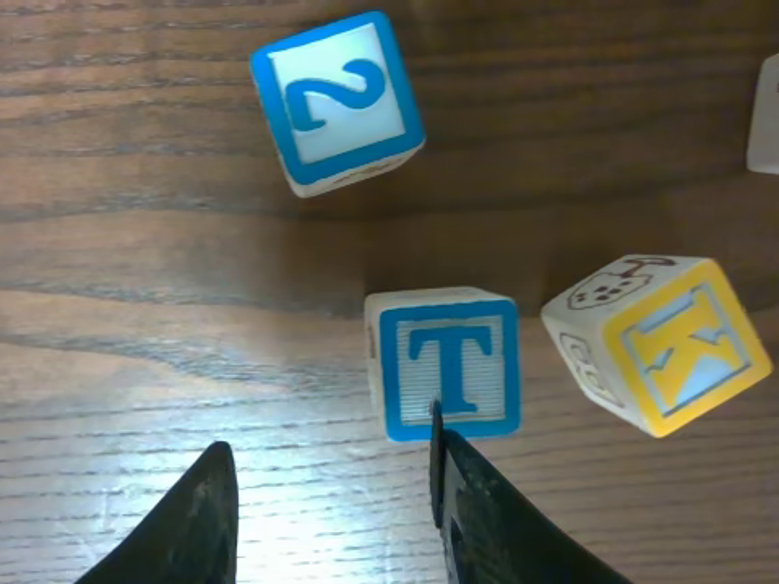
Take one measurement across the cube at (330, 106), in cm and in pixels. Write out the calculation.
Actual size: about 3.0 cm
Opposite edges: (269, 127), (408, 81)
Size in the image = sqrt((408 - 269)^2 + (127 - 81)^2) = 146 px
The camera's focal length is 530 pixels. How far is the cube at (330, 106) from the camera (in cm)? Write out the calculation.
Distance from the camera = focal length * actual size / size in the image = 530 * 3.0 / 146 = 10.9 cm
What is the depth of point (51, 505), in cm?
14.6
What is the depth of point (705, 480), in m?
0.148
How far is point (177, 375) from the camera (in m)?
0.143
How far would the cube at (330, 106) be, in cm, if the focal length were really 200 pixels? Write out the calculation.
Distance from the camera = focal length * actual size / size in the image = 200 * 3.0 / 146 = 4.1 cm
